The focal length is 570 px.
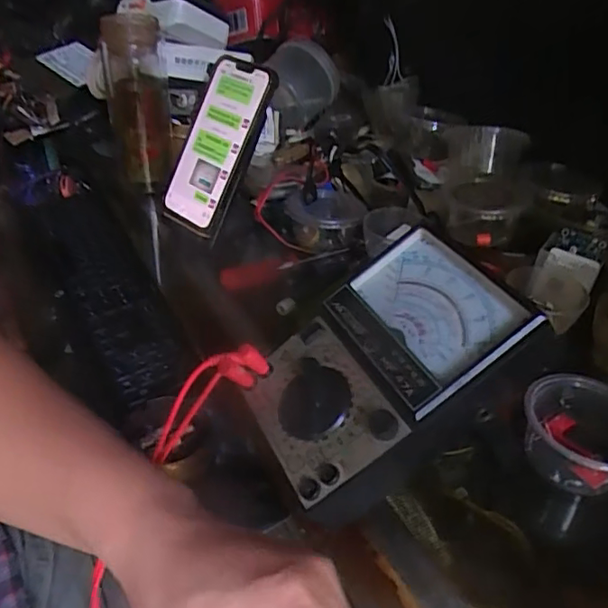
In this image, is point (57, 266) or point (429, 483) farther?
point (57, 266)

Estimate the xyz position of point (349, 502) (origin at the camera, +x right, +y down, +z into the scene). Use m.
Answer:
(0.025, 0.108, 0.310)

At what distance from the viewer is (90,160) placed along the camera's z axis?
0.76 m

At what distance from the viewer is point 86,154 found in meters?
0.76

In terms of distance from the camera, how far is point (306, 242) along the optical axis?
1.892 feet

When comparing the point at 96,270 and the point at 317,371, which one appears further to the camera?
the point at 96,270

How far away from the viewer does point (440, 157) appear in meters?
0.60

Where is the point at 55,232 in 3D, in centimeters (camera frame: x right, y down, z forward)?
(-33.0, -9.5, 76.2)

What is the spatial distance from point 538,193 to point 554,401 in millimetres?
210

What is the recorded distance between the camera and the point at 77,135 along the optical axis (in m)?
0.77

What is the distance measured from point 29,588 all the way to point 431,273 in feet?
1.54

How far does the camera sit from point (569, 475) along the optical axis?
1.206 feet

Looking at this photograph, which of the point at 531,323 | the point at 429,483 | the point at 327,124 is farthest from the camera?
the point at 327,124

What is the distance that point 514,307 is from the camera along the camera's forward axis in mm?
312

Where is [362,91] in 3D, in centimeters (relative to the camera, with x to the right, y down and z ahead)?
(6.9, -25.2, 68.1)

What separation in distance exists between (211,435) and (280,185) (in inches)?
10.73

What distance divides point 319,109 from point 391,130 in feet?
0.35

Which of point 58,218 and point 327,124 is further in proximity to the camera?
point 58,218

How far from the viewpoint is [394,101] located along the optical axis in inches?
24.92

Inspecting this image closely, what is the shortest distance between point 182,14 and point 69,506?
55.4 centimetres

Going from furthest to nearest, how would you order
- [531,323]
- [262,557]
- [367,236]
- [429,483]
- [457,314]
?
[367,236]
[429,483]
[457,314]
[531,323]
[262,557]

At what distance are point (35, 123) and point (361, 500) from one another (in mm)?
685

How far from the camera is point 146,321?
0.64 m
